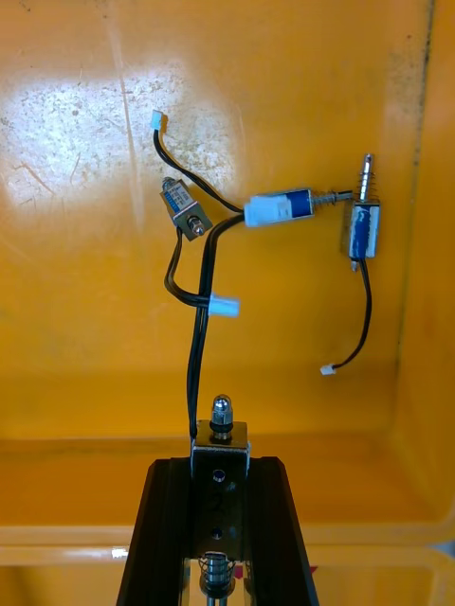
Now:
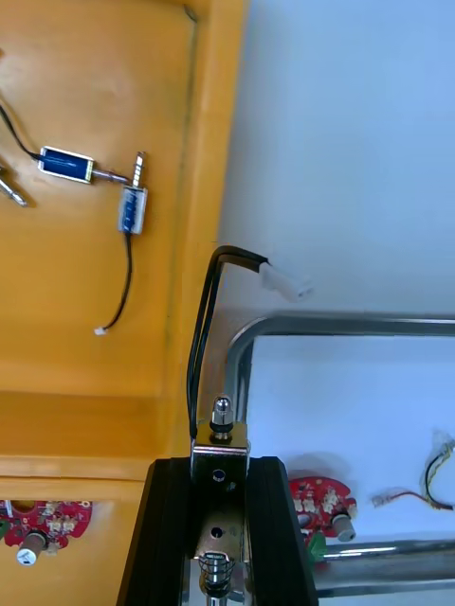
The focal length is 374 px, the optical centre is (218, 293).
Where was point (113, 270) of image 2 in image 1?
[334, 300]
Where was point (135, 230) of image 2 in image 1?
[369, 254]
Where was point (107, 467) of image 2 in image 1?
[378, 534]
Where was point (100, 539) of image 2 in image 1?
[326, 574]
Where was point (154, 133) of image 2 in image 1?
[378, 128]
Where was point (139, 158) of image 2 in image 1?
[367, 164]
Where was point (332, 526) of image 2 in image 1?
out of view
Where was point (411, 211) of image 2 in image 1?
out of view
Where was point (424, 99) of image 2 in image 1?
out of view
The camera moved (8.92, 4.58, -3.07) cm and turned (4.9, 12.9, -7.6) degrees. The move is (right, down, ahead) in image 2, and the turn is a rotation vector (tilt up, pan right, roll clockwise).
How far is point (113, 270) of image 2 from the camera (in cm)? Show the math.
In image 1: (334, 300)
Lens distortion: small
Without the rotation = (334, 300) rotated by (-4.9, -12.9, 7.6) degrees = (243, 341)
Disparity in x = 243 - 113 = 130 px
Pixels from centre = 243 - 218 = 25 px
Depth = (focal length * move right - pixels from centre * move ahead) / disparity = (374 * 8.92 - 25 * (-3.07)) / 130 = (3336.08 - (-76.75)) / 130 = 3412.83 / 130 = 26.3 cm
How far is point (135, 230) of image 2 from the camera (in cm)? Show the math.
In image 1: (369, 254)
Lens distortion: small
Without the rotation = (369, 254) rotated by (-4.9, -12.9, 7.6) degrees = (279, 301)
Disparity in x = 279 - 135 = 144 px
Pixels from centre = 279 - 218 = 61 px
Depth = (focal length * move right - pixels from centre * move ahead) / disparity = (374 * 8.92 - 61 * (-3.07)) / 144 = (3336.08 - (-187.27)) / 144 = 3523.35 / 144 = 24.5 cm
